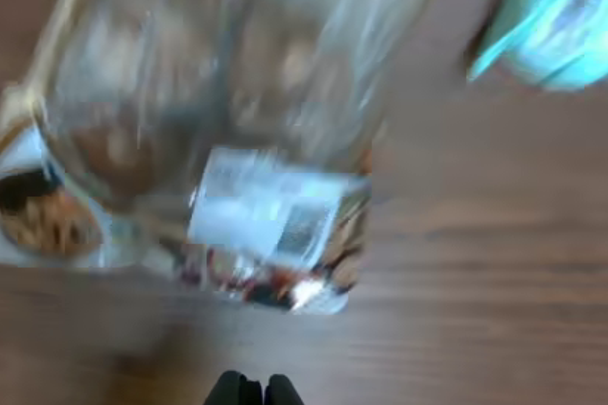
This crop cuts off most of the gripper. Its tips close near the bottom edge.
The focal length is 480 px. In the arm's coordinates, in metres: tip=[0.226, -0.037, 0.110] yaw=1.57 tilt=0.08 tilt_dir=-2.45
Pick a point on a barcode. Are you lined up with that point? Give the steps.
Barcode: pixel (298, 241)
Where the gripper would land: (265, 234)
Gap right in the image ≈ 0.012 m
Gap up in the image ≈ -0.004 m
Image right, in the arm's axes = (cos(yaw), sin(yaw)) = (cos(1.57), sin(1.57)) = (0.001, 1.000)
Image up, in the arm's axes = (-sin(yaw), cos(yaw)) = (-1.000, 0.001)
Move = gap right × image right + gap up × image up = 0.012 × (0.001, 1.000) + (-0.004) × (-1.000, 0.001) = (0.004, 0.012) m
Target = tip + move = (0.226, -0.037) + (0.004, 0.012) = (0.230, -0.025) m
Distance to move = √(0.004² + 0.012²) = 0.013 m
Lined up (within 0.02 m)? 0.013 < 0.02, so yes
